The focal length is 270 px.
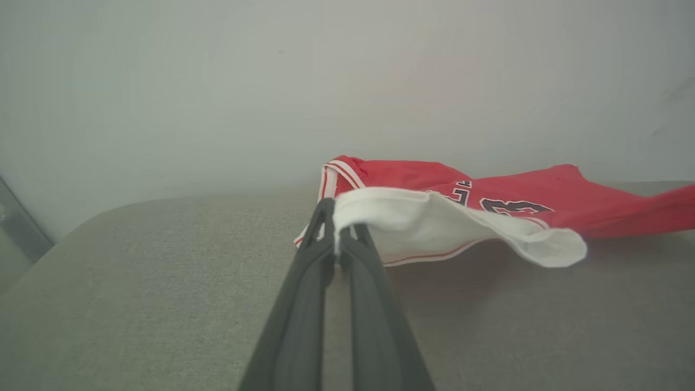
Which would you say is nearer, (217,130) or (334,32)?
(334,32)

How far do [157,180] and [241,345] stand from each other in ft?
1.593

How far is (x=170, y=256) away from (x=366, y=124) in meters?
0.373

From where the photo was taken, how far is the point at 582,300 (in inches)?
9.10

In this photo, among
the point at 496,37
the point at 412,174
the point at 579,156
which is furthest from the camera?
the point at 579,156

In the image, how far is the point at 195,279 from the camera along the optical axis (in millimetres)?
252

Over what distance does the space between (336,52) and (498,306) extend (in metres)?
0.413

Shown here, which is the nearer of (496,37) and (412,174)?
(412,174)

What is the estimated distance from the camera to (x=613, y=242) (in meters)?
0.291

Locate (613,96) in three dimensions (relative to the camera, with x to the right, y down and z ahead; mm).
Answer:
(535, -180, 514)

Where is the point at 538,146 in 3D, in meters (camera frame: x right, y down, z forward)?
(0.406, -0.084, 0.561)

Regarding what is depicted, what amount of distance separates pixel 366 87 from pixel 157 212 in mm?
376

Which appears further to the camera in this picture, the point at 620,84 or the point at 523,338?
the point at 620,84

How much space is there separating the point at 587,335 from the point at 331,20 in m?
0.483

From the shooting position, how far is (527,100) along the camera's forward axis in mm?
504

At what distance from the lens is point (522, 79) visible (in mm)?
482

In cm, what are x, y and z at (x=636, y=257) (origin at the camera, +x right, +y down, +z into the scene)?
(31.1, 7.8, 27.3)

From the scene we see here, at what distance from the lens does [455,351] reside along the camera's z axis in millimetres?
197

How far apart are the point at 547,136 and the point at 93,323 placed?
2.466ft

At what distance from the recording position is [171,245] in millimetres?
292

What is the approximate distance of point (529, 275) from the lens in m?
0.254

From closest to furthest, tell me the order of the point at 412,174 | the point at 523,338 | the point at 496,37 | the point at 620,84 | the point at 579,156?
the point at 523,338 < the point at 412,174 < the point at 496,37 < the point at 620,84 < the point at 579,156

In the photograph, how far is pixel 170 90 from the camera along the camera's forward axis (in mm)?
451
